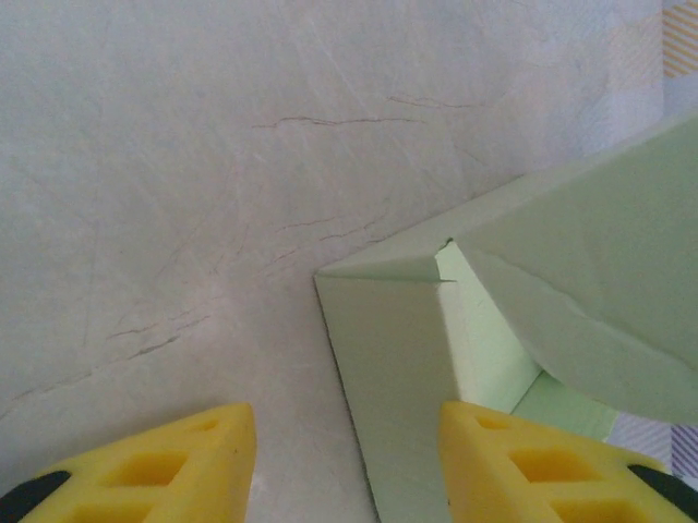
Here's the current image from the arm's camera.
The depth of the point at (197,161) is 9.1 cm.
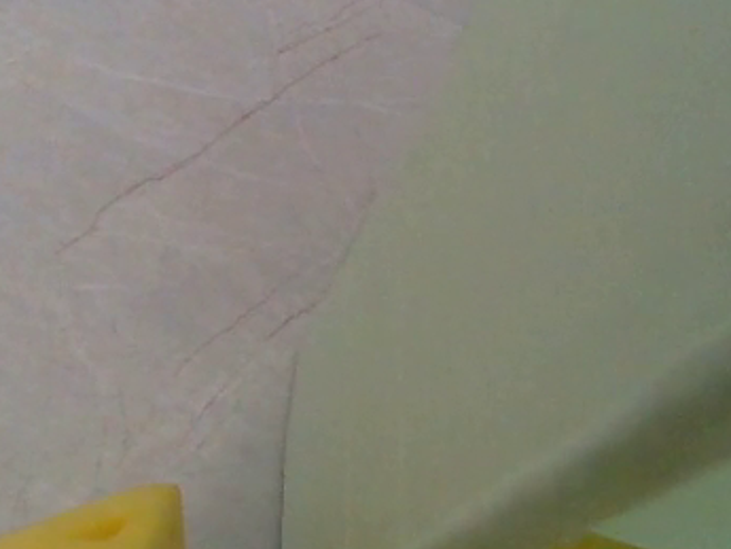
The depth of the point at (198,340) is 12.0 cm.
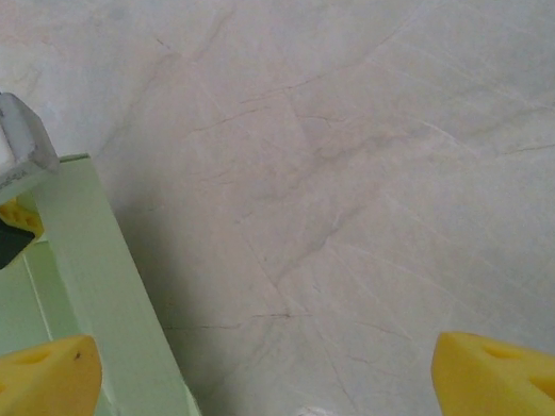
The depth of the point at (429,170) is 17.3 cm.
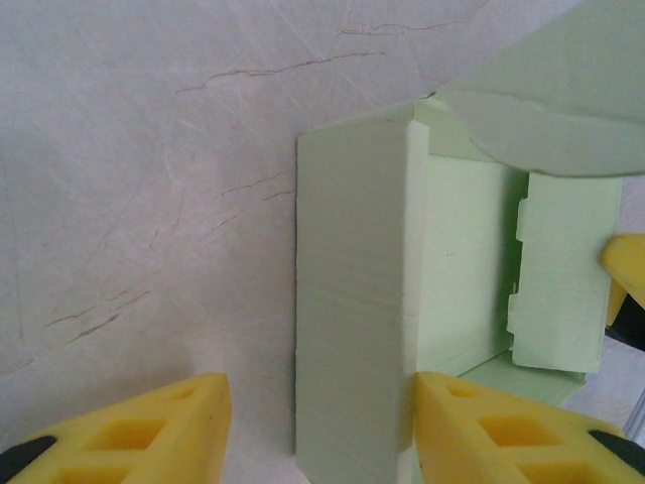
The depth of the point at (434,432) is 7.7 cm.
